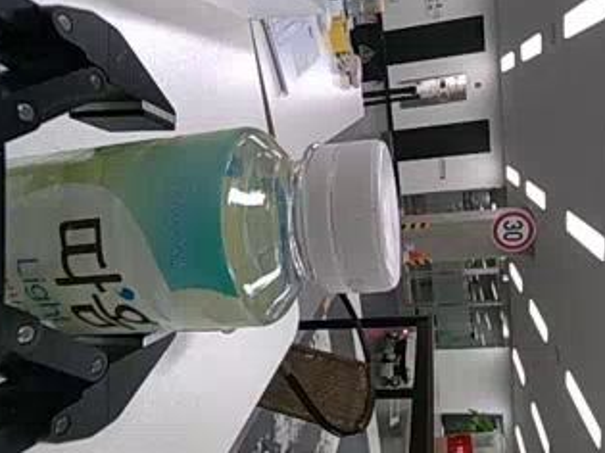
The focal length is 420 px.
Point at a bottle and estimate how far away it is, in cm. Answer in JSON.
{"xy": [175, 233], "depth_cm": 12.1}
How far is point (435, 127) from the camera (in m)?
8.011
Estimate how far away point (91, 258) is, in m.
0.128
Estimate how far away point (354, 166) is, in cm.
13.3
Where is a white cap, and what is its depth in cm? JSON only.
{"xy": [352, 235], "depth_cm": 12.9}
